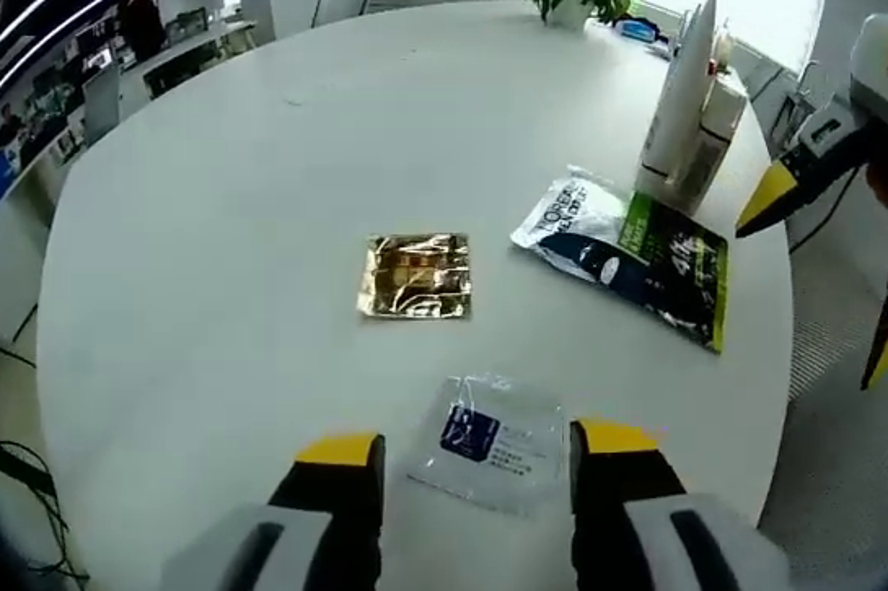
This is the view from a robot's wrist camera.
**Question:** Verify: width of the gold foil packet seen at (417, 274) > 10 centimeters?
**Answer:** no

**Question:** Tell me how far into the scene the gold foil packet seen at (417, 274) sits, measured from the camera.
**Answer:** 20.2 centimeters

